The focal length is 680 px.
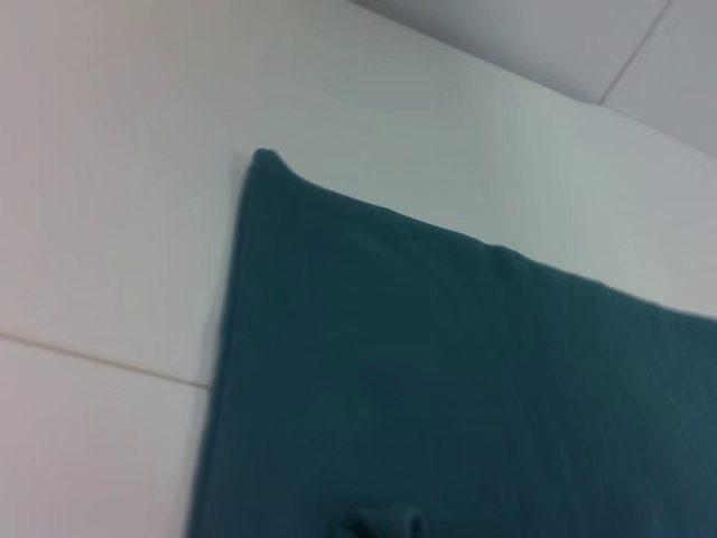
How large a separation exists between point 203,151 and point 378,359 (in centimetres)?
17.6

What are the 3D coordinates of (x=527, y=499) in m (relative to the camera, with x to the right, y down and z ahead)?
(0.082, 0.105, 0.322)

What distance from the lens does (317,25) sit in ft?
2.18

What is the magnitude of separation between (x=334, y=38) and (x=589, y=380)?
411mm

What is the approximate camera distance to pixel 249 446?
277mm

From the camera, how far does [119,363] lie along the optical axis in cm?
28.3

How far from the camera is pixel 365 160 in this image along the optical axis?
50.2cm

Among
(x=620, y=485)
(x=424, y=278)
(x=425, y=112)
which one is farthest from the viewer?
(x=425, y=112)

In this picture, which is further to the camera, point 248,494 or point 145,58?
point 145,58

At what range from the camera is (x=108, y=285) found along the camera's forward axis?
1.022 feet

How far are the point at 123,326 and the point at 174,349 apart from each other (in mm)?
23

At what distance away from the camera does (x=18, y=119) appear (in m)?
0.37

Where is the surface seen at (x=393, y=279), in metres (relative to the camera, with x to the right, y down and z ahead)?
(0.025, 0.003, 0.403)

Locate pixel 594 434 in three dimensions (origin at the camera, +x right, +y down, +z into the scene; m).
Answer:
(0.133, 0.088, 0.378)

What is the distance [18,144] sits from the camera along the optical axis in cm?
35.7

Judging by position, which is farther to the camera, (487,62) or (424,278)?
(487,62)

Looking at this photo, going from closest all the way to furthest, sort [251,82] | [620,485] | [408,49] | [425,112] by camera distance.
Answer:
[620,485] → [251,82] → [425,112] → [408,49]

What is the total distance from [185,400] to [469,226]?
27.5 cm

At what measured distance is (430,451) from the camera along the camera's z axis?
0.32m

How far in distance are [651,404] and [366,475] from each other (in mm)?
222

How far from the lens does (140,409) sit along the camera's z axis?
27.1 centimetres

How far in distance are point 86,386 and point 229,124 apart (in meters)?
0.24

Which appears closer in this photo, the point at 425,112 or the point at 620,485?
the point at 620,485
